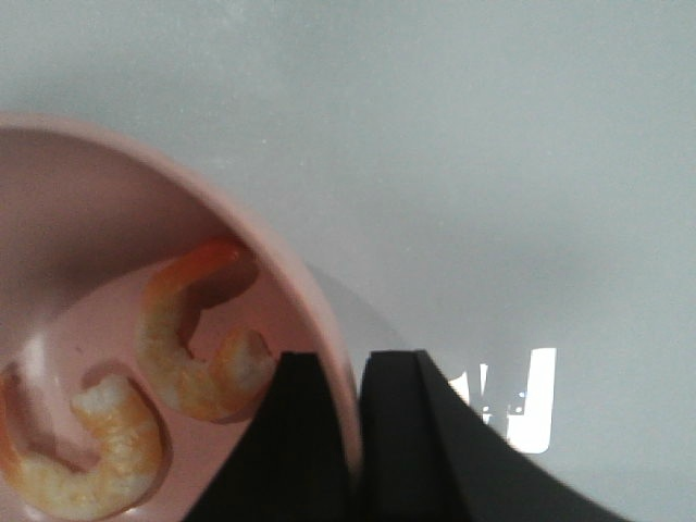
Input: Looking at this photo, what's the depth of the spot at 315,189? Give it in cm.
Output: The spot at 315,189 sits about 16.4 cm away.
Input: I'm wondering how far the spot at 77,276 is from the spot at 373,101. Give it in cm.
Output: It comes to 9.8 cm.
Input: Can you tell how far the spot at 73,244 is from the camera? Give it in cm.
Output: About 14.1 cm from the camera.
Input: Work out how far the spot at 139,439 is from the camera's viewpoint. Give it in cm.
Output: It's about 15.0 cm away.
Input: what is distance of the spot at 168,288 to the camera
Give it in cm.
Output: Close to 14.5 cm.
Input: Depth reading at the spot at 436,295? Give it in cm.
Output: The camera is 16.4 cm from the spot at 436,295.
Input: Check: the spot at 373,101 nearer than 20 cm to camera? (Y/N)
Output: Y.
